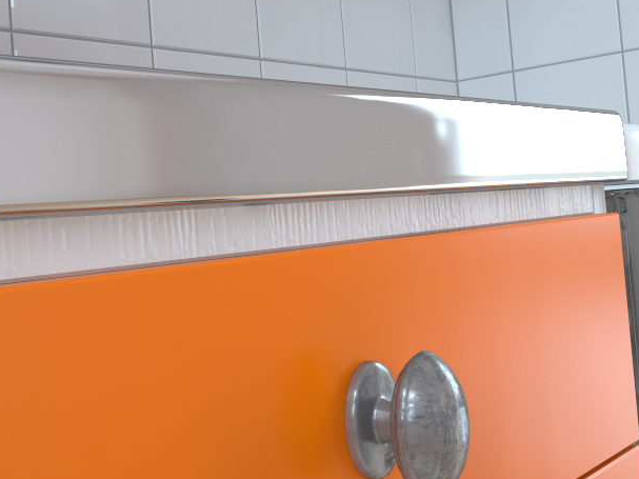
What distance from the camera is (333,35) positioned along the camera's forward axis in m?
1.36

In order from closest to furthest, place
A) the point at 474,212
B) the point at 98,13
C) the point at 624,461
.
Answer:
the point at 474,212, the point at 624,461, the point at 98,13

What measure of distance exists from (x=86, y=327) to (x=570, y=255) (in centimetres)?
24

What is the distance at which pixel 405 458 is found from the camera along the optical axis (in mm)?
251

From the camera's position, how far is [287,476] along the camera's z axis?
247 mm

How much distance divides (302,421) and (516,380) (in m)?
0.12

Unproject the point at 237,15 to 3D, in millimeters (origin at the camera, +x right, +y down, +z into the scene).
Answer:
(-107, -293, 1202)

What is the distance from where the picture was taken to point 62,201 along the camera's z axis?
0.20 metres

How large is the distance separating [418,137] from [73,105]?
0.44 ft

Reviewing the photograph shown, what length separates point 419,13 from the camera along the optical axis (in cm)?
154

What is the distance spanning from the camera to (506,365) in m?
0.34

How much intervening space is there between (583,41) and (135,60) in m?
0.75

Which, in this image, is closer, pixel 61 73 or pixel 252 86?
pixel 61 73

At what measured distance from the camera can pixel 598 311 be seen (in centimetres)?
40

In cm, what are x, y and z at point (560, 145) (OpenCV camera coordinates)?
(10, -4, 38)

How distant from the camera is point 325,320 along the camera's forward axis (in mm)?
262

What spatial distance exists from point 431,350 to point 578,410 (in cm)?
11

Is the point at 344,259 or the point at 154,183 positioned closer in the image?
the point at 154,183

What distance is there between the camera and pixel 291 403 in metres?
0.25

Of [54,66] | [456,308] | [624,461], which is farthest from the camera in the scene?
[624,461]

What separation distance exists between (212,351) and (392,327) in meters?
0.08

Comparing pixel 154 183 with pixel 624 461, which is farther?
pixel 624 461

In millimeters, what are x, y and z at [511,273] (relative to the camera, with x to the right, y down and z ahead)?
(70, 12, 345)
